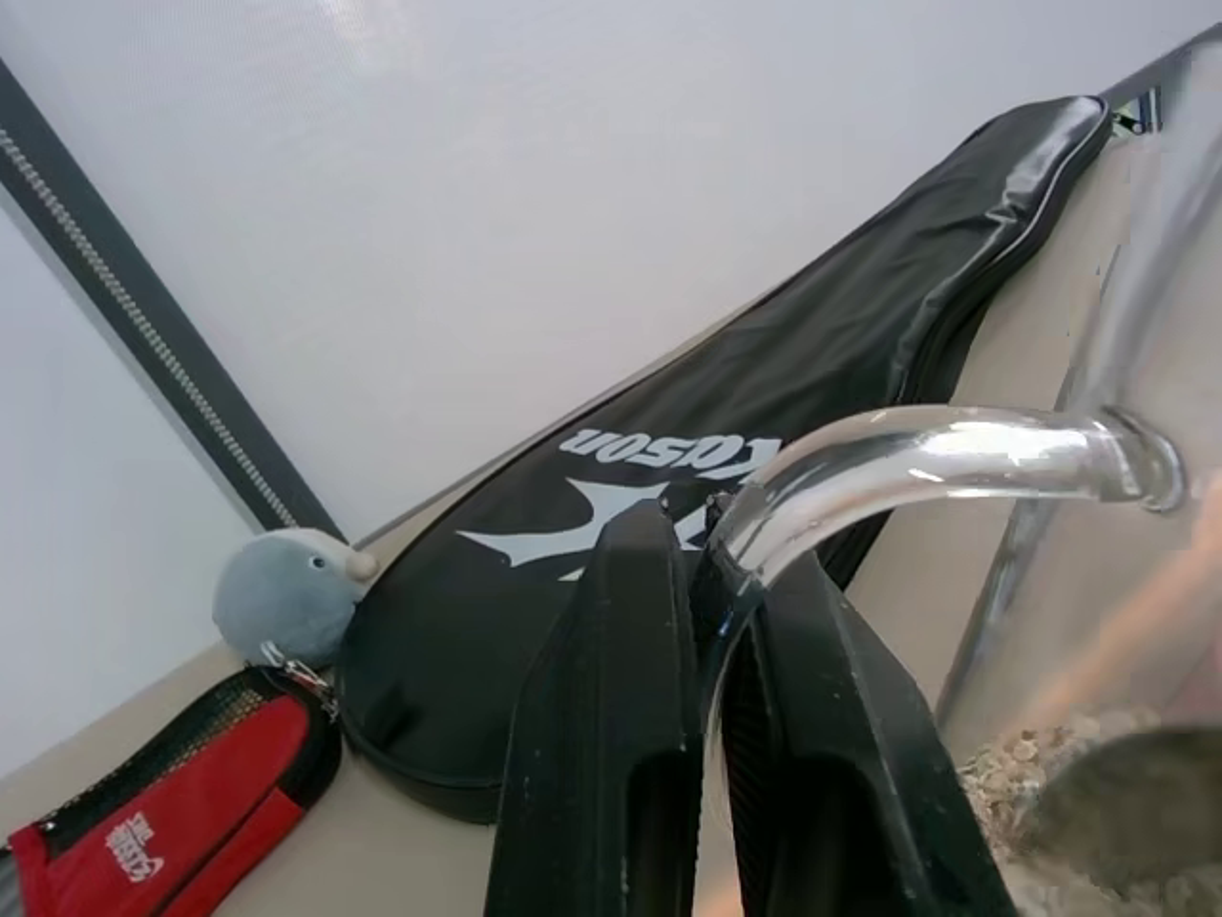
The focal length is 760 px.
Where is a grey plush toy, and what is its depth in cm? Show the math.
Pixel: (291, 591)
Edge pixels: (254, 661), (320, 532)
Apparent size = √((320 - 254)² + (661 - 532)²) = 145 px
Real size ≈ 6.7 cm
Depth = focal length × real size / apparent size = 760 × 6.7 / 145 = 35.1 cm
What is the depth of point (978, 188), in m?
0.455
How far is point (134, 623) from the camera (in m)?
0.608
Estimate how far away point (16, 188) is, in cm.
52.5
